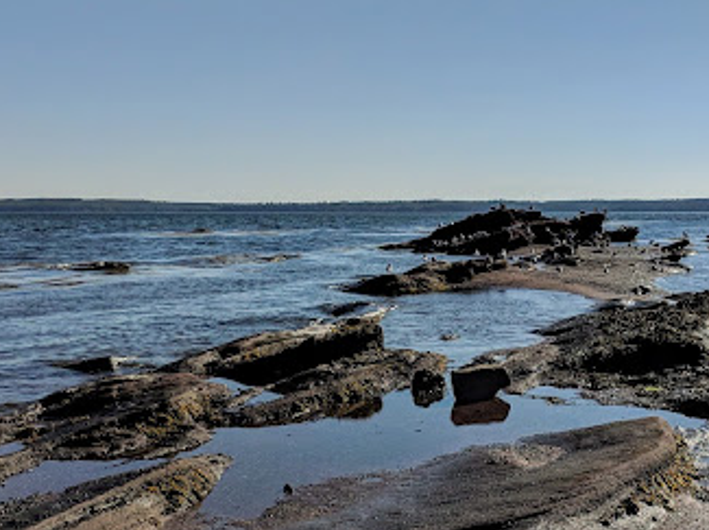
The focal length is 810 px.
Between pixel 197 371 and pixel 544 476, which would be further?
pixel 197 371

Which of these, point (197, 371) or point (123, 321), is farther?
point (123, 321)

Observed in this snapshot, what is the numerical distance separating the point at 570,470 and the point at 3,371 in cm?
1285

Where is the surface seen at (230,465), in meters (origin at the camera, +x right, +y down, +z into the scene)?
(-1.53, 2.51, 10.09)

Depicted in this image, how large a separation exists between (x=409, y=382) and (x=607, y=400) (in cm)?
359

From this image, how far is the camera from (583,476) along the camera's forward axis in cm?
811

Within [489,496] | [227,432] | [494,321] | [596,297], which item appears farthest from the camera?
[596,297]

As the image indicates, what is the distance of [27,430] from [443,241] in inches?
1904

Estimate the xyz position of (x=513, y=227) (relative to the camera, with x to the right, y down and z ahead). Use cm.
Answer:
(1063, -239, 5362)

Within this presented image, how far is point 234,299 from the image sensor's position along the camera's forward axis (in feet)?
100.0

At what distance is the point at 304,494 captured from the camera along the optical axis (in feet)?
29.2

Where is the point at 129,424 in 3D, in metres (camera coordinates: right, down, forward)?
(-3.15, 2.29, 11.78)

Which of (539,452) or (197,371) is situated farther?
(197,371)

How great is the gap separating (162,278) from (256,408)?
28126mm

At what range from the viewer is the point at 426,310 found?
2641 centimetres

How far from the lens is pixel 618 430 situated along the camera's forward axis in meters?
9.48

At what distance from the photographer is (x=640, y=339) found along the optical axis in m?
15.2

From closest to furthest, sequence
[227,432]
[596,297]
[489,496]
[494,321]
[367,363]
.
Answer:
[489,496]
[227,432]
[367,363]
[494,321]
[596,297]

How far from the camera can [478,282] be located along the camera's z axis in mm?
33837

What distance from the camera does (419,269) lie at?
114 ft

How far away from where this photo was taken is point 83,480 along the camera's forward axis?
32.0ft

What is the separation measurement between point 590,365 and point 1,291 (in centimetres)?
2563

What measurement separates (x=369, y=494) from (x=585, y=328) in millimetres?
11600
